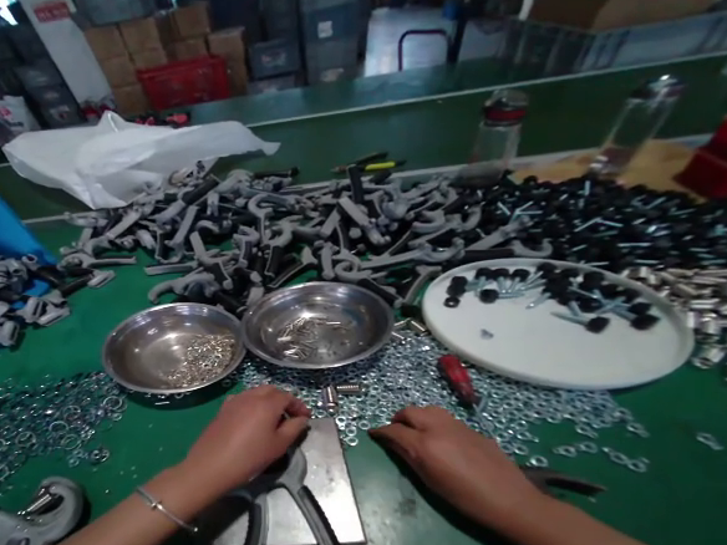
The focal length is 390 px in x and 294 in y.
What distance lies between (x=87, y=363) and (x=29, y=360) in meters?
0.105

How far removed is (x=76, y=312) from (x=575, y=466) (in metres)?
0.720

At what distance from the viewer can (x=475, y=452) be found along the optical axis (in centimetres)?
33.2

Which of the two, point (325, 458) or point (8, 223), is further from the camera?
point (8, 223)

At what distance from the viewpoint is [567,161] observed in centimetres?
99.2

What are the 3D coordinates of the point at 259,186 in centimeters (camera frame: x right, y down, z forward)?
(-21.7, -23.2, 81.5)

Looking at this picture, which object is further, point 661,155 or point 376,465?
point 661,155

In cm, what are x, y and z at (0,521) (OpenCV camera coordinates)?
(-33.2, 31.1, 24.0)

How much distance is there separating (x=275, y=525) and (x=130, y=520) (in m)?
0.166

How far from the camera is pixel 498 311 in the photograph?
0.585 meters

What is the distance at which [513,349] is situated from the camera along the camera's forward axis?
0.524 m

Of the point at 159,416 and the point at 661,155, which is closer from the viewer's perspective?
the point at 159,416

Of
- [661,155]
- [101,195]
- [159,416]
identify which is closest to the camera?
[159,416]

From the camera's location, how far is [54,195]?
1026 mm

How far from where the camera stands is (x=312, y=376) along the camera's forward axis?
1.515ft

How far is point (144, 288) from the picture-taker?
64.5 centimetres

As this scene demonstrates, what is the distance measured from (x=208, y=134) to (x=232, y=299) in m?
0.667

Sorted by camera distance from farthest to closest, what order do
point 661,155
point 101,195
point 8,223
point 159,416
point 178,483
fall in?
point 661,155 > point 101,195 > point 8,223 > point 159,416 > point 178,483

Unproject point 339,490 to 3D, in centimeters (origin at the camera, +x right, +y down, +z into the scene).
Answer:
(-1.8, 27.7, 33.7)

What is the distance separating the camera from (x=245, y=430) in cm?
26.7

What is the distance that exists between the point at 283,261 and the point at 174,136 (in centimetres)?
53.2

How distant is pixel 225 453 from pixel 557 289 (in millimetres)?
531

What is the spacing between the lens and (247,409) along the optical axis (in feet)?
0.959
